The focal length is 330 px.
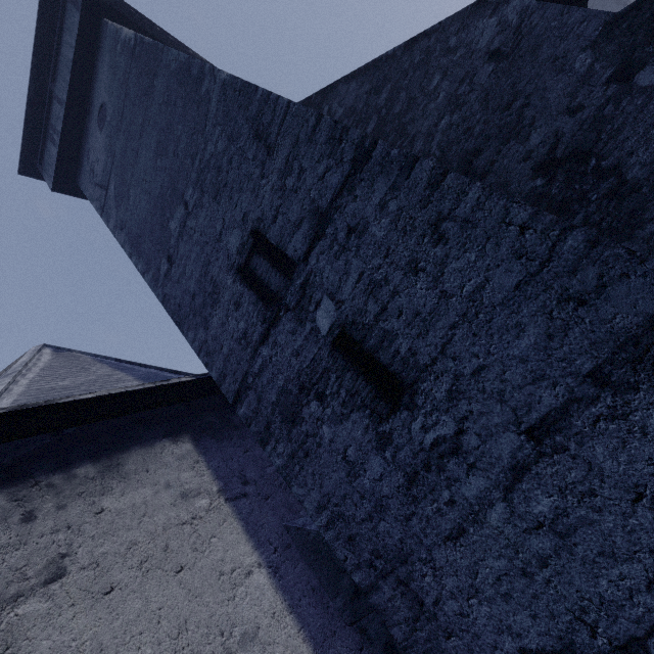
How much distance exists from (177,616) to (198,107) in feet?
18.7

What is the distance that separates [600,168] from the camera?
373 cm

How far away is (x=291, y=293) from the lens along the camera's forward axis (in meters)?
3.44

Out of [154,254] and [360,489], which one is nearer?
[360,489]

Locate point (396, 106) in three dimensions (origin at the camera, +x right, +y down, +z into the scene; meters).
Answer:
(1.12, -3.53, 5.24)

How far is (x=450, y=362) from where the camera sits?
245 cm

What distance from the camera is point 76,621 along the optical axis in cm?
259

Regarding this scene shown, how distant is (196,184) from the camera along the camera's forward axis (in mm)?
4477

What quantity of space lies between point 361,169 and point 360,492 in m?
2.90

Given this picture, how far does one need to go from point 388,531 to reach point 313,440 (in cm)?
104

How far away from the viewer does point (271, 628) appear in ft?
10.3

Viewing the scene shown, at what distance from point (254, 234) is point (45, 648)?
153 inches

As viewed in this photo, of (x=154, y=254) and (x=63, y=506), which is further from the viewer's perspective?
(x=154, y=254)

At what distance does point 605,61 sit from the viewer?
3.66 metres

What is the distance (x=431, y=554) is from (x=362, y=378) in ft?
4.84

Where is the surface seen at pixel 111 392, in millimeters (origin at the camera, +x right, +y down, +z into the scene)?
(-2373, 727, 3607)

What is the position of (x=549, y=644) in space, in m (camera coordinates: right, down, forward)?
(1.44, 2.06, 2.12)

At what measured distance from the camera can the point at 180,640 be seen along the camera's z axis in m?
2.78

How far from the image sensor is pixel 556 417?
2059 millimetres

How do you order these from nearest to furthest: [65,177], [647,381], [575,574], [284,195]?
[647,381], [575,574], [284,195], [65,177]

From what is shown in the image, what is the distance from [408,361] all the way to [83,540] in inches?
133

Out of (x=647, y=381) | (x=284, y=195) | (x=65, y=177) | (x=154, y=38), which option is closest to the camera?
(x=647, y=381)

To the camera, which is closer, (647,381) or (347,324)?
(647,381)
